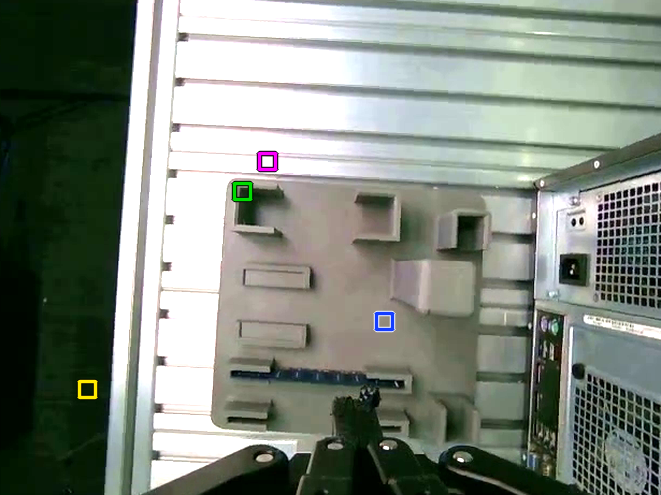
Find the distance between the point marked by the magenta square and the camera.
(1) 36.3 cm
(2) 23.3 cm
(1)
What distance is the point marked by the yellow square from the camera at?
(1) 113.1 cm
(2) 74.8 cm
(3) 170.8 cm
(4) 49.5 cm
(1)
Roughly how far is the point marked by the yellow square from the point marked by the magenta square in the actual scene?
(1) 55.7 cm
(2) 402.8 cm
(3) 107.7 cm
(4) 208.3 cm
(3)
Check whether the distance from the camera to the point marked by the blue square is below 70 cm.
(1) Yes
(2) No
(1)
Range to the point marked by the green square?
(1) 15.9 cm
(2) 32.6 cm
(2)
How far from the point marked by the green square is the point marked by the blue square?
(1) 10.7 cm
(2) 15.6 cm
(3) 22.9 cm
(2)
